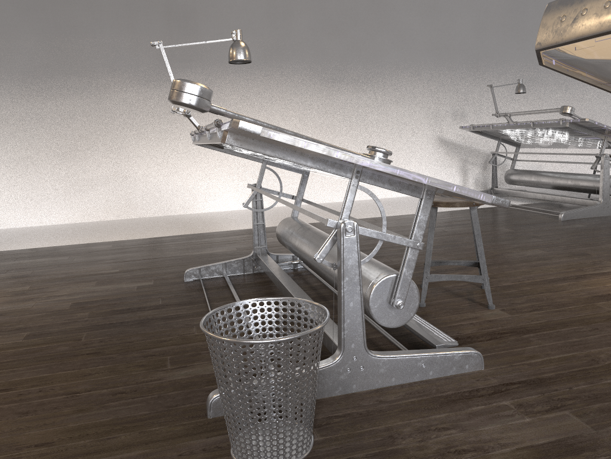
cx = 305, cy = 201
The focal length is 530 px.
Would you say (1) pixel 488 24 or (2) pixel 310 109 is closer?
(2) pixel 310 109

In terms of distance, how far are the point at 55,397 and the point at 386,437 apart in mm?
1148

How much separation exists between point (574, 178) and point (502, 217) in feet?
3.26

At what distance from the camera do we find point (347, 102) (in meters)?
6.93

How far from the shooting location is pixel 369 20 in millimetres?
6892

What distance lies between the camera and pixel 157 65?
6.27 m

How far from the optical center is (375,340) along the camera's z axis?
2.21m

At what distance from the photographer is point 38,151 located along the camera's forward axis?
6.03 meters

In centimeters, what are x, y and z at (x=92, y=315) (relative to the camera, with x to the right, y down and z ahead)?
(-110, 59, 272)

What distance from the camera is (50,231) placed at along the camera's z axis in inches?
222

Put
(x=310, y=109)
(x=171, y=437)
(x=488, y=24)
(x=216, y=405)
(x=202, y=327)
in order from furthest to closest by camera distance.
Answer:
(x=488, y=24) → (x=310, y=109) → (x=216, y=405) → (x=171, y=437) → (x=202, y=327)

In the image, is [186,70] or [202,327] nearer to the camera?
[202,327]

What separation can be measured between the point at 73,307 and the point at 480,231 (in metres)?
2.17

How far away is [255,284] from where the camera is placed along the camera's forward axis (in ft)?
10.4

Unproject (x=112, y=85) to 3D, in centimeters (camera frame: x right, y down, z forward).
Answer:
(-225, -136, 616)

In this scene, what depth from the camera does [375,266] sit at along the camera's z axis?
1.99m

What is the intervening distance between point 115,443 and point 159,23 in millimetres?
5589

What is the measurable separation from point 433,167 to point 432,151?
22 centimetres

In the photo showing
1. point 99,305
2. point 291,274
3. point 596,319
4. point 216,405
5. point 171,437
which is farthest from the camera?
point 291,274

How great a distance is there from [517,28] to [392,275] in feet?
22.3

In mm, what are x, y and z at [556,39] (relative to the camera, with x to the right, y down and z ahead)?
(121, -78, 255)

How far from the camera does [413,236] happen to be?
6.01ft

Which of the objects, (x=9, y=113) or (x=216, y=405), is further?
(x=9, y=113)
